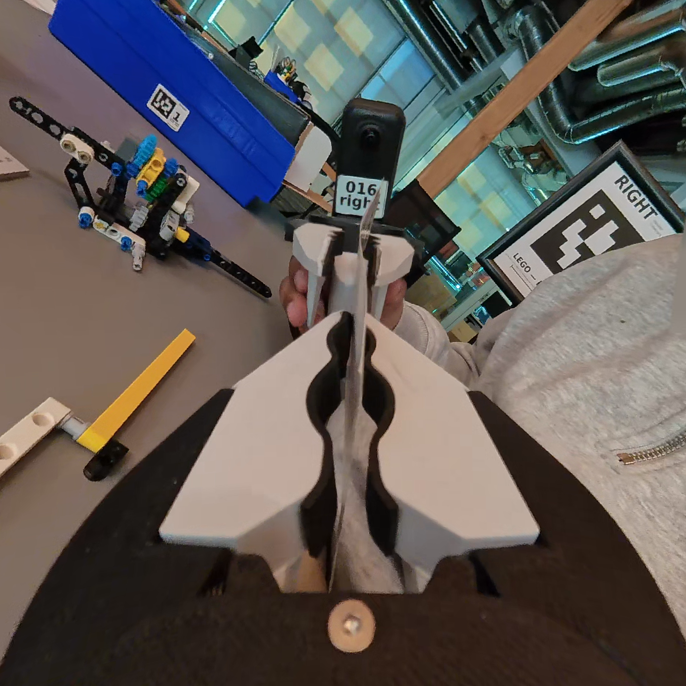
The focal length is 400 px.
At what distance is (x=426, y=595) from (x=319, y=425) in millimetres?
47

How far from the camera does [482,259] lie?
796mm

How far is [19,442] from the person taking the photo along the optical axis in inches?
4.95

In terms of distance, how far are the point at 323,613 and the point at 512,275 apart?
82.5 centimetres

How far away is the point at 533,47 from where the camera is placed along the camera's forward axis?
3402 mm

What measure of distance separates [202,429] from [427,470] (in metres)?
0.05

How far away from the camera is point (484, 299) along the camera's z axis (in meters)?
3.97

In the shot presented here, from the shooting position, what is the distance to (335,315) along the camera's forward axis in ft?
0.42

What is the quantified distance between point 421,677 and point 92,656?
1.62 inches

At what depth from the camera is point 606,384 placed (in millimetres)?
249

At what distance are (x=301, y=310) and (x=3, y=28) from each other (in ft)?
1.25

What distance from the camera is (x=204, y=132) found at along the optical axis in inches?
19.65

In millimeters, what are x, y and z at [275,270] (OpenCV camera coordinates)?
(-76, -80, 460)

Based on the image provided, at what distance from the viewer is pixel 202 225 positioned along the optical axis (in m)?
0.39

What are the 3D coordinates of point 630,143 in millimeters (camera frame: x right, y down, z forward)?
(2504, -1726, 3432)

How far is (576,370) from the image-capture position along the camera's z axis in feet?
0.92

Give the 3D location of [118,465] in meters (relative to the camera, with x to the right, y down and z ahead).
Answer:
(-0.085, 0.047, 0.154)

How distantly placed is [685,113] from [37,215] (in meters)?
4.04
